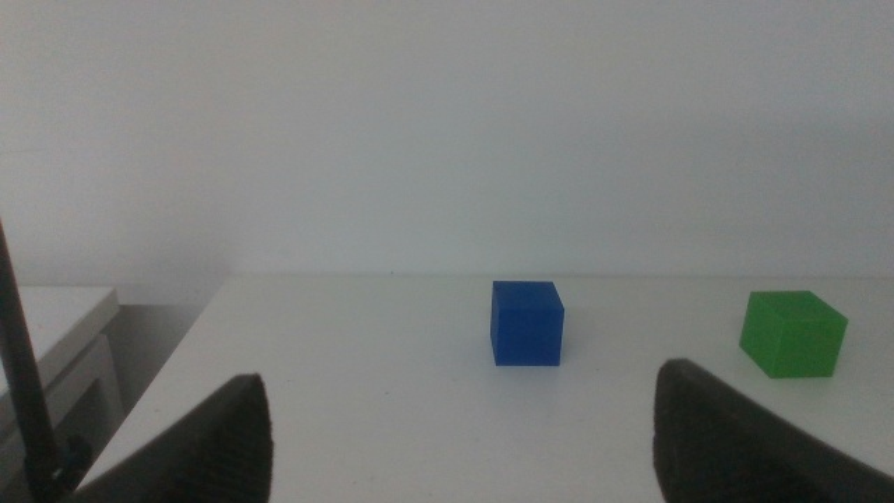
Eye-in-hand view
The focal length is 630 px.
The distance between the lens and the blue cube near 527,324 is 19.1 inches.
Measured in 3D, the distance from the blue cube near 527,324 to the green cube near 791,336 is 7.7 inches.
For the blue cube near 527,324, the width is 2.2 inches.
